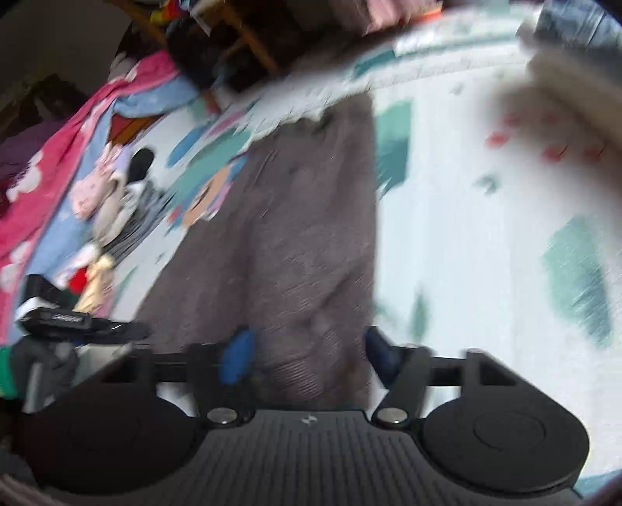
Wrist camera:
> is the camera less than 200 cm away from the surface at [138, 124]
Yes
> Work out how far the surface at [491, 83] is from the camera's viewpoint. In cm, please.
30.6
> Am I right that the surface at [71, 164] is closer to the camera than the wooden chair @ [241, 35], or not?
Yes
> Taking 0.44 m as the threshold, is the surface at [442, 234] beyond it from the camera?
No
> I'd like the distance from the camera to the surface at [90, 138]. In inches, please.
27.8
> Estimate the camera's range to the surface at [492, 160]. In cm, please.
23.3
